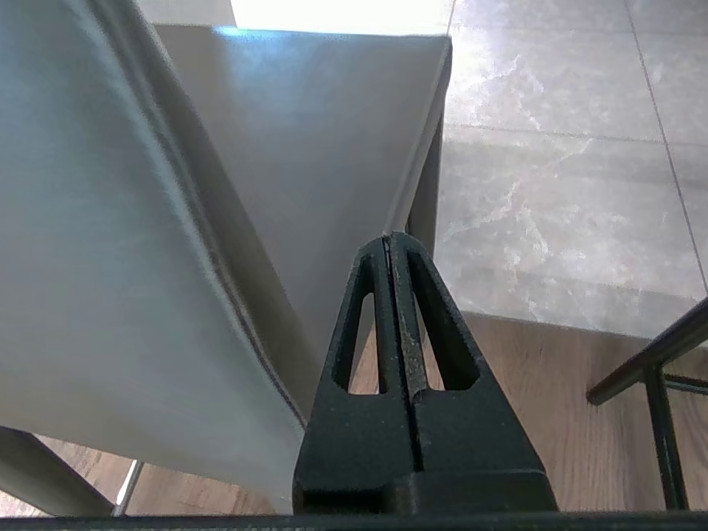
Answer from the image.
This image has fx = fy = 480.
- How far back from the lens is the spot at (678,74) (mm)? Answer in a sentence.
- The distance between the lens and the spot at (678,74) is 1404 millimeters.
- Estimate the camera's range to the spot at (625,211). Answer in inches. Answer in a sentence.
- The distance between the lens and the spot at (625,211) is 42.2 inches.
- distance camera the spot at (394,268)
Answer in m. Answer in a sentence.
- The distance from the camera to the spot at (394,268) is 0.106 meters.
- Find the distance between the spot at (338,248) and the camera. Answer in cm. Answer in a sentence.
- From the viewpoint of this photo, the spot at (338,248) is 27.5 centimeters away.
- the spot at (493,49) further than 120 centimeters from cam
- yes
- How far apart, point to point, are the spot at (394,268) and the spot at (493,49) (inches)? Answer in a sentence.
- The direct distance between the spot at (394,268) and the spot at (493,49) works out to 65.9 inches.
